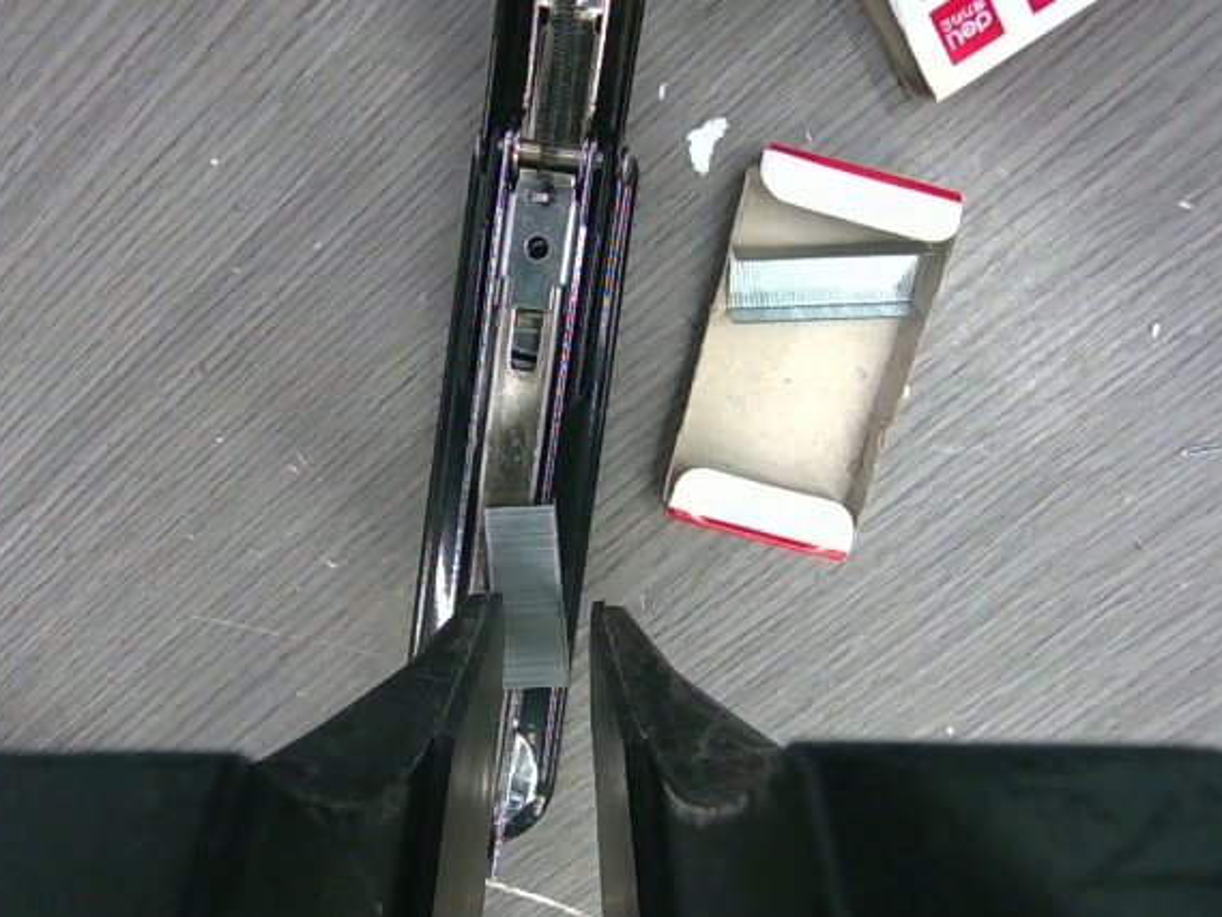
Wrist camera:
what length is the small cardboard tray at 815,331
Give it in mm.
71 mm.
Can you estimate how wide the small cardboard tray at 815,331 actually is in mm?
40 mm.
How far off is the small cardboard tray at 815,331 from whoever took this picture in mm?
168 mm.
